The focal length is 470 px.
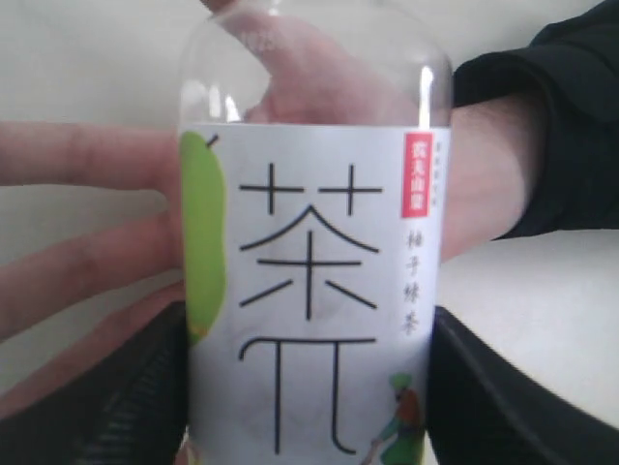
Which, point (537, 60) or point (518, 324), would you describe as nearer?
point (537, 60)

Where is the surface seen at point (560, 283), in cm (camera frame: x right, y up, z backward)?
(15.2, -4.3, -28.9)

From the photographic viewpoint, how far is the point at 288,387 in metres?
0.090

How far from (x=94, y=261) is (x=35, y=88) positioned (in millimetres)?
94

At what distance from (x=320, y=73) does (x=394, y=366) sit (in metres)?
0.059

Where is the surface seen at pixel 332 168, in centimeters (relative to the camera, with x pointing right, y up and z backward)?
(0.4, 0.8, -8.6)

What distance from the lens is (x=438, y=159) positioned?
96mm

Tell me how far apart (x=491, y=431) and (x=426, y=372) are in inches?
1.09

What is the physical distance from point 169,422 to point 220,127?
0.197 feet

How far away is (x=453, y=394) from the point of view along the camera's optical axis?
9.4 centimetres

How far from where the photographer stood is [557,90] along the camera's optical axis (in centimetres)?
20.9

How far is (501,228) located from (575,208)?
0.045 metres

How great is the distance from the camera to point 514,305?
0.272 meters

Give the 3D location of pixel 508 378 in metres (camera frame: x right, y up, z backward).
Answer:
(0.035, -0.029, -0.084)

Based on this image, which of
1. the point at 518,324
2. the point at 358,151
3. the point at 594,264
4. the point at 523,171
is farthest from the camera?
the point at 594,264

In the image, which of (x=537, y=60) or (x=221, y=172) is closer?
(x=221, y=172)

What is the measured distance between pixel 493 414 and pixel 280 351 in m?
0.037

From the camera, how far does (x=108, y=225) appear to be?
191 millimetres

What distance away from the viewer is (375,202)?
89mm

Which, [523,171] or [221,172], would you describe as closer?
[221,172]

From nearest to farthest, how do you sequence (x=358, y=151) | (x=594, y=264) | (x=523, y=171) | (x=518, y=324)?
(x=358, y=151) → (x=523, y=171) → (x=518, y=324) → (x=594, y=264)

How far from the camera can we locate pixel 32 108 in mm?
185

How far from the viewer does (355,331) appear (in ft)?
0.296
